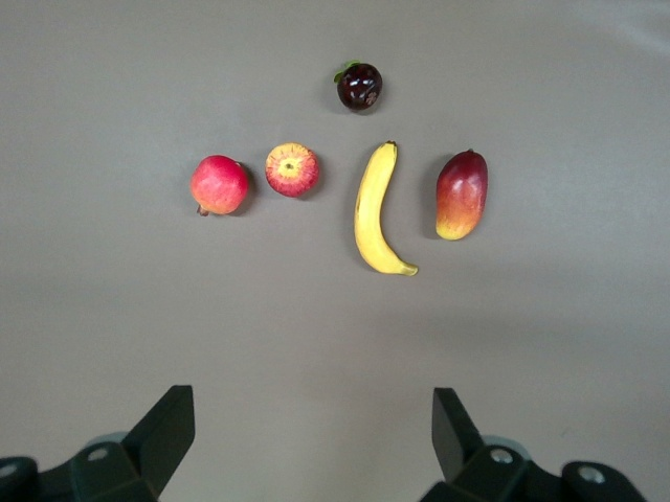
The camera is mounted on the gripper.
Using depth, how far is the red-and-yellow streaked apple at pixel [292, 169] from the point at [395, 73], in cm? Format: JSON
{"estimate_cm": 20.7}
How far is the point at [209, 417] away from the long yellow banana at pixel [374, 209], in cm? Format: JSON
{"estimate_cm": 42.0}
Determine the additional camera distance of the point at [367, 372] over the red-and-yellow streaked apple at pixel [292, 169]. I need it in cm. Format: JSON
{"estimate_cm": 9.5}
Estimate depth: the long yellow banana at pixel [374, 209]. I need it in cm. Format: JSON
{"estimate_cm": 55.9}
